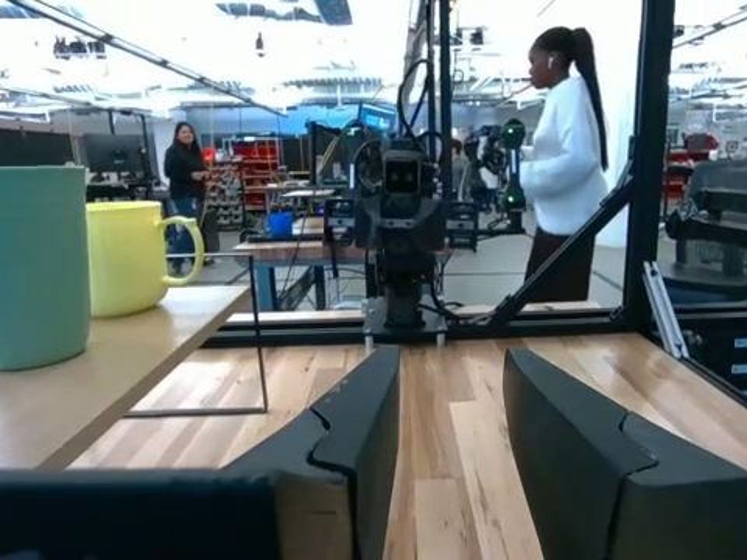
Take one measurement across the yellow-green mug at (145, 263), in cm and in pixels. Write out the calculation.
Actual size ~ 8.9 cm
Endpoints: (145, 203), (145, 308)
Size in the image = 308 - 203 = 105 px
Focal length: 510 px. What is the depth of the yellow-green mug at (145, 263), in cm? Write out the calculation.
Depth = focal length * actual size / size in the image = 510 * 8.9 / 105 = 43.2 cm
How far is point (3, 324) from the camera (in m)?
0.29
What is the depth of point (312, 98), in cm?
517.4
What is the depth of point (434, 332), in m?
0.76
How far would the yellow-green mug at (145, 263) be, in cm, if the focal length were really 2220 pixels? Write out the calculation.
Depth = focal length * actual size / size in the image = 2220 * 8.9 / 105 = 188.2 cm
